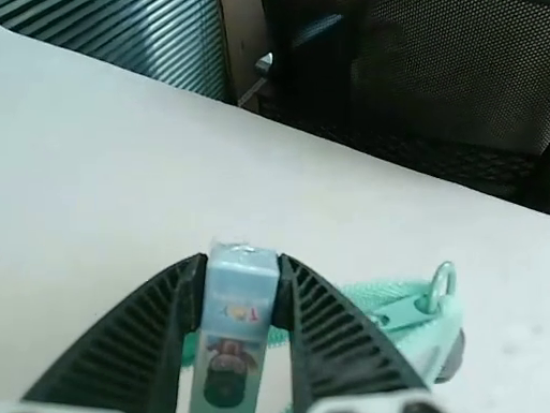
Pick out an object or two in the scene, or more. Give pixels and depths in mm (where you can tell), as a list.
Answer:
- mesh chair (443,57)
- small light-blue stationery box (236,335): 134 mm

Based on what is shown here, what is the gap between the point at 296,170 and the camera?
486mm

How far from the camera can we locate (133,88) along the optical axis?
564 millimetres

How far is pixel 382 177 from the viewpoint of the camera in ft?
1.590

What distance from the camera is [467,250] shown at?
0.429 meters

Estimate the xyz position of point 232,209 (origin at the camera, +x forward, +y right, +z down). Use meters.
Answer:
(0.445, -0.040, 0.003)

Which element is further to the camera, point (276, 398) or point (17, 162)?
point (17, 162)

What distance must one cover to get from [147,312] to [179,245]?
12.17 inches

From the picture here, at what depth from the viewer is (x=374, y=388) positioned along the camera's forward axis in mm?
90

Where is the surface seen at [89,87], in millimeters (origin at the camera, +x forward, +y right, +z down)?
(563, -219, -140)

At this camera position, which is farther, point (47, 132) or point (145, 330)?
point (47, 132)

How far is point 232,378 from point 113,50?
925 mm

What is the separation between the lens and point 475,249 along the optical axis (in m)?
0.431

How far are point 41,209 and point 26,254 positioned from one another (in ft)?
0.165

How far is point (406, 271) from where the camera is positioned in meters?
0.409

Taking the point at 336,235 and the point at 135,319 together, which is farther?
the point at 336,235

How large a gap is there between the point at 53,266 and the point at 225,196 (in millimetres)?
160

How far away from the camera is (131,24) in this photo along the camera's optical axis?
37.84 inches
